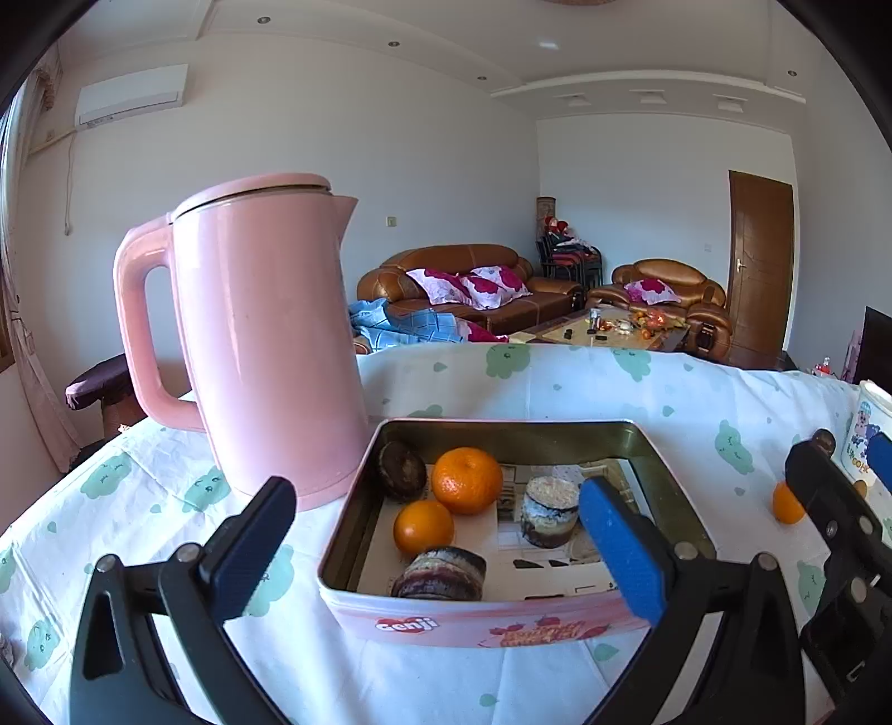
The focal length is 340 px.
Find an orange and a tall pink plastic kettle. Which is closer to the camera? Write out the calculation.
Orange: pixel (466, 477), depth ≈ 20.9 cm
Tall pink plastic kettle: pixel (249, 252), depth ≈ 16.5 cm
Depths: 16.5 < 20.9
Closer to the camera: tall pink plastic kettle
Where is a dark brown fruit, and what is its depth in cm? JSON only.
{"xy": [401, 472], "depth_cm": 22.2}
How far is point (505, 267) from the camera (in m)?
3.184
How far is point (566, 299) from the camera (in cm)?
301.7
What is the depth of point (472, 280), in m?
2.635
